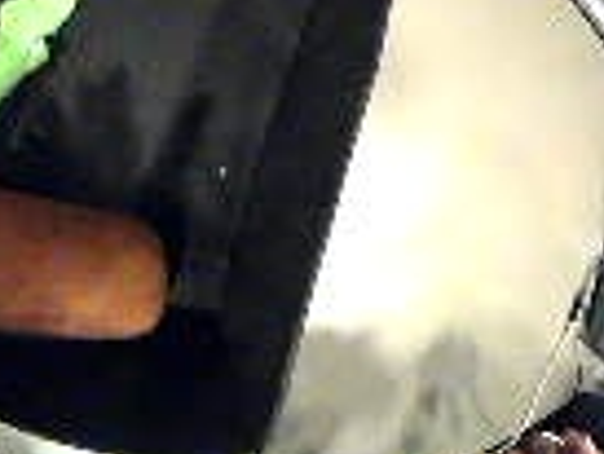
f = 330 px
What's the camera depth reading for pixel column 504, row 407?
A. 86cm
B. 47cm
B
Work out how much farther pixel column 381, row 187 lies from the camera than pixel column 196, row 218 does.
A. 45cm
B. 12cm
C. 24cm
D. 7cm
D
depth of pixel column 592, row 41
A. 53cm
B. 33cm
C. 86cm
A
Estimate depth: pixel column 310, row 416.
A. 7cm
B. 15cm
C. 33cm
C
